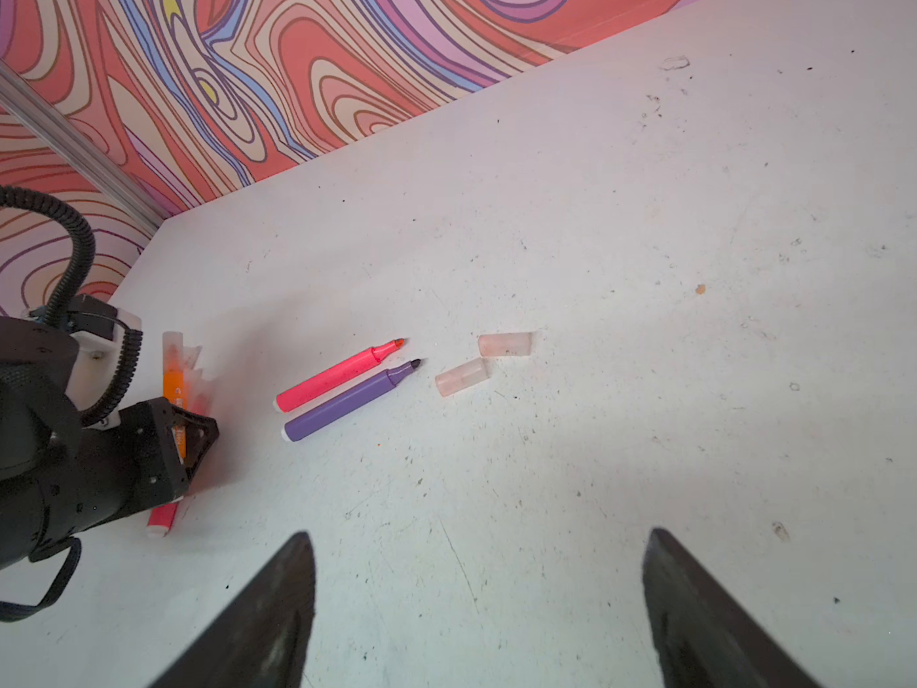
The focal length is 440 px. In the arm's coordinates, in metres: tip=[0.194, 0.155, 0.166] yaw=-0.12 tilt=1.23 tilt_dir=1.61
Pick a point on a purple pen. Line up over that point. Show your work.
Purple pen: pixel (381, 382)
Where the gripper would land: (607, 643)
Gap right in the image ≈ -0.136 m
Gap up in the image ≈ 0.158 m
Image right, in the arm's axes = (cos(yaw), sin(yaw)) = (cos(-0.12), sin(-0.12)) = (0.993, -0.120)
Image up, in the arm's axes = (-sin(yaw), cos(yaw)) = (0.120, 0.993)
Move = gap right · image right + gap up · image up = -0.136 · (0.993, -0.120) + 0.158 · (0.120, 0.993) = (-0.116, 0.173) m
Target = tip + move = (0.194, 0.155) + (-0.116, 0.173) = (0.078, 0.328) m
Length of the move = √((-0.116)² + 0.173²) = 0.208 m
Lined up to begin with (within 0.02 m)? 0.208 ≥ 0.02, so no
